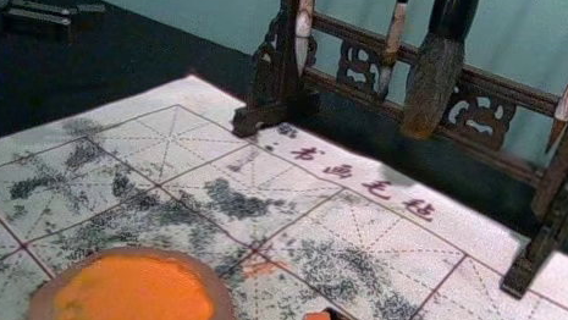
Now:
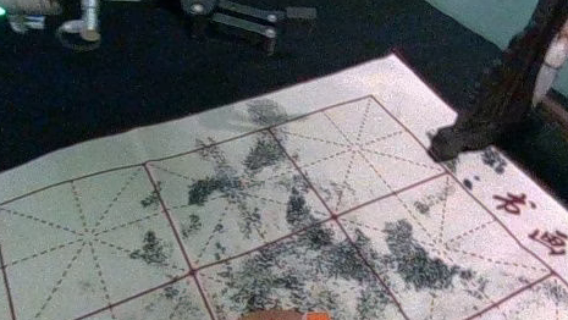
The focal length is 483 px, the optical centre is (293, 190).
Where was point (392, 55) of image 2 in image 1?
[191, 76]
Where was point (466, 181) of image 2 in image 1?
[267, 146]
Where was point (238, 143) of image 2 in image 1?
[57, 151]
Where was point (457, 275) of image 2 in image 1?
[271, 204]
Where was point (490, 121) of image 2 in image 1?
[276, 99]
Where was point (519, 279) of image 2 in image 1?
[320, 196]
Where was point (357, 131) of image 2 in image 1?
[169, 128]
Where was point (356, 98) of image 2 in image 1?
[164, 107]
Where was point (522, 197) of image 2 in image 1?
[313, 149]
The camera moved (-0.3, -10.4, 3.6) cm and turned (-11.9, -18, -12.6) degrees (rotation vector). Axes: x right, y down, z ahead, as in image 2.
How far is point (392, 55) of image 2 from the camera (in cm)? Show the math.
In image 1: (191, 76)
Lens distortion: small
With the camera's turn undone = (191, 76) rotated by (11.9, 18, 12.6) degrees = (383, -40)
Disparity in y = -40 - 55 = -95 px
Pixels from centre = -40 - 190 = -230 px
Depth = (focal length * move down - pixels from centre * move ahead) / disparity = (483 * (-10.4) - (-230) * 3.6) / (-95) = (-5023.2 - (-828)) / (-95) = -4195.2 / (-95) = 44.2 cm
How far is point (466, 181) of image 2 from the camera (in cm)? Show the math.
In image 1: (267, 146)
Lens distortion: small
With the camera's turn undone = (267, 146) rotated by (11.9, 18, 12.6) degrees = (446, 50)
Disparity in y = 50 - 181 = -131 px
Pixels from centre = 50 - 190 = -140 px
Depth = (focal length * move down - pixels from centre * move ahead) / disparity = (483 * (-10.4) - (-140) * 3.6) / (-131) = (-5023.2 - (-504)) / (-131) = -4519.2 / (-131) = 34.5 cm
